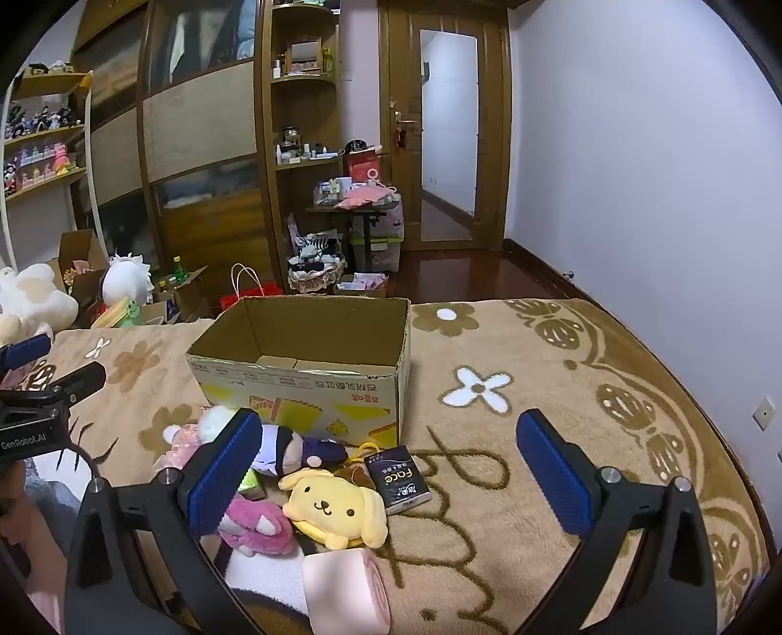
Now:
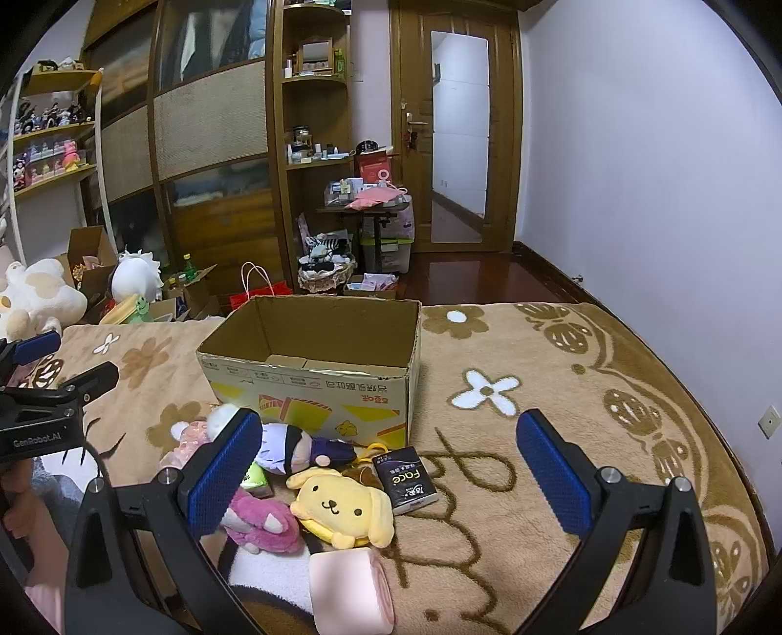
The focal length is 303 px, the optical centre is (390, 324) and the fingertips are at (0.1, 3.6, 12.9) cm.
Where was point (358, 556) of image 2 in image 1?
[352, 557]
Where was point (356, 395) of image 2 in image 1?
[345, 394]
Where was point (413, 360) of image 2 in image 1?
[402, 358]
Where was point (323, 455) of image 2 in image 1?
[315, 456]
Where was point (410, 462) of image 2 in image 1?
[402, 461]
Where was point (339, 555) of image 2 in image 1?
[333, 556]
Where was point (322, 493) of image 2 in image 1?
[314, 493]
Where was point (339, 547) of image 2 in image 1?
[333, 548]
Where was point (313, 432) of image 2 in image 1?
[304, 433]
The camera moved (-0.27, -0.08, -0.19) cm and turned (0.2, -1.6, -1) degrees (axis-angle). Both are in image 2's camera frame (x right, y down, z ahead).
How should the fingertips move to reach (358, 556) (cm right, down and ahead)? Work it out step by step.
Same point in image 1: (352, 557)
Lens distortion: too large to triangulate
Depth ≈ 17.7 cm
Right of the camera ≈ -2.4 cm
Down from the camera ≈ 17.5 cm
Offset = (right, down, depth) - fingertips = (-2.4, 17.5, 17.7) - (0.1, 3.6, 12.9) = (-2.5, 13.9, 4.8) cm
Between the fingers? no
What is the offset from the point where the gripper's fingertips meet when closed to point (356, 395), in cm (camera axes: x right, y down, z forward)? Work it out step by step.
Same point in image 1: (345, 394)
Lens distortion: small
Without the rotation = (345, 394) rotated by (-0.2, 1.6, 1) degrees = (352, 394)
Shift in x = 352 - 356 = -4 px, too small to triangulate
Depth ≈ 27.5 cm
Right of the camera ≈ -3.2 cm
Down from the camera ≈ 6.6 cm
Offset = (right, down, depth) - fingertips = (-3.2, 6.6, 27.5) - (0.1, 3.6, 12.9) = (-3.3, 3.0, 14.6) cm
Between the fingers? no
